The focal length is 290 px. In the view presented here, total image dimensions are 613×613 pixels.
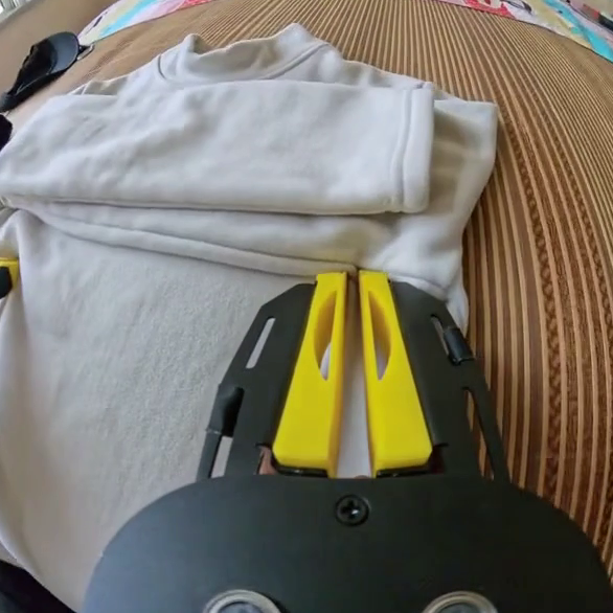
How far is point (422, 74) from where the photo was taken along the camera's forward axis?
9.69 inches

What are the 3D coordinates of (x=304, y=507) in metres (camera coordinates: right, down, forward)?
(-0.002, 0.038, 0.049)

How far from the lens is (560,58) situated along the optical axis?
0.890 feet

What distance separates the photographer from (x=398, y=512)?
45mm

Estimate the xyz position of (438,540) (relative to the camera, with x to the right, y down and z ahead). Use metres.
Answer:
(0.022, 0.043, 0.040)

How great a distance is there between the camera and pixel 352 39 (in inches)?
11.66

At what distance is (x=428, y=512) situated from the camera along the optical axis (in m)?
0.044

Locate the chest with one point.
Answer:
[111,337]

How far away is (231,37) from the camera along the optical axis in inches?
13.19

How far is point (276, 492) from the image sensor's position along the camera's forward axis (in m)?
0.051

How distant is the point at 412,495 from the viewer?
0.155 ft
